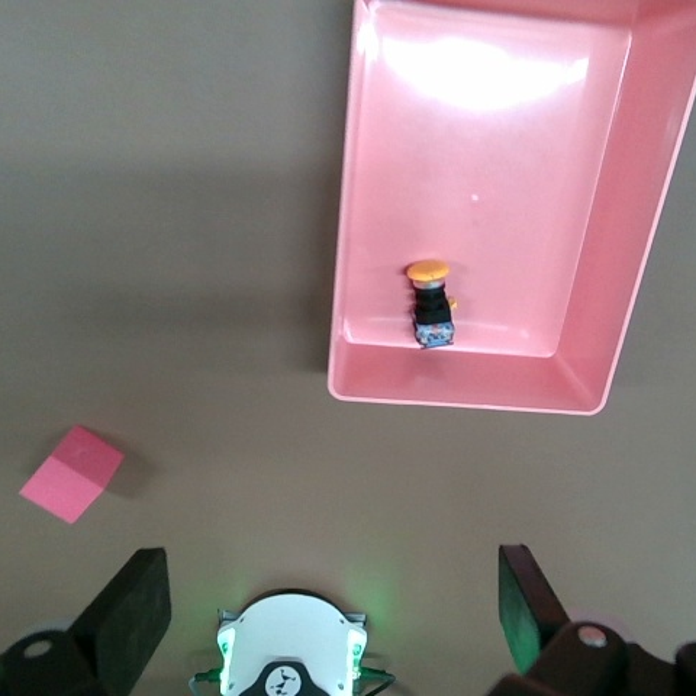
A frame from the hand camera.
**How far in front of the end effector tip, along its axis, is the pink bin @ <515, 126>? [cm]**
The pink bin @ <515, 126> is 34.4 cm ahead.

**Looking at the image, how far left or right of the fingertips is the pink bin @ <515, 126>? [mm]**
Probably 138 mm right.

